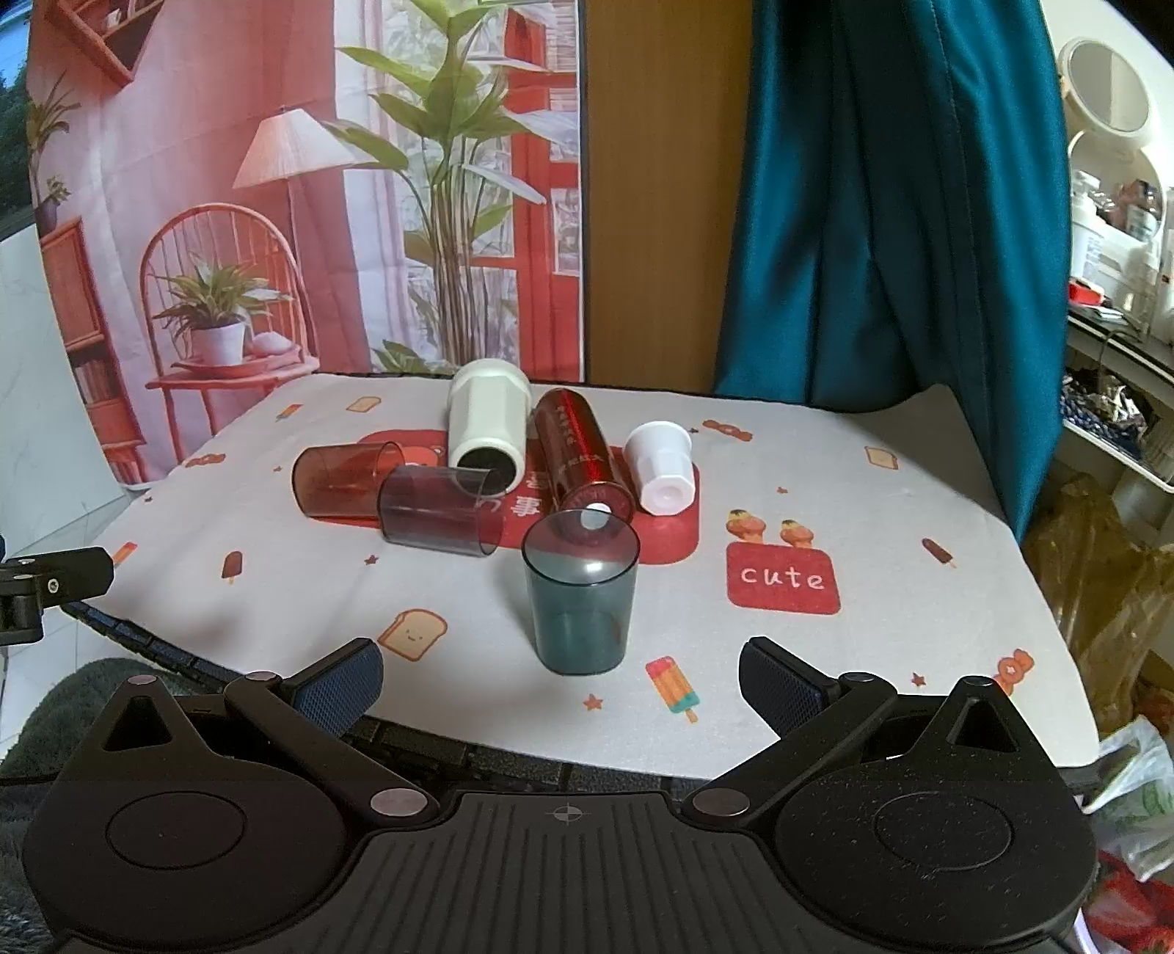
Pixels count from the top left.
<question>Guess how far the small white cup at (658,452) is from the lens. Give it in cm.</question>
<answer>47.3 centimetres</answer>
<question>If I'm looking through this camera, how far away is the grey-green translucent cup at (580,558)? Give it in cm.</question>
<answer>30.7 centimetres</answer>
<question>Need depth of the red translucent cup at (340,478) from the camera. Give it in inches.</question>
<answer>17.9 inches</answer>
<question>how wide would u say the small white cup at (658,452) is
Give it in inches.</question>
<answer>2.1 inches</answer>
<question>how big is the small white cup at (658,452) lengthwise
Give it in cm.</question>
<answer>8.6 centimetres</answer>
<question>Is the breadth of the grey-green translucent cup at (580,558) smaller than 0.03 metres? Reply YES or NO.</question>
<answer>NO</answer>
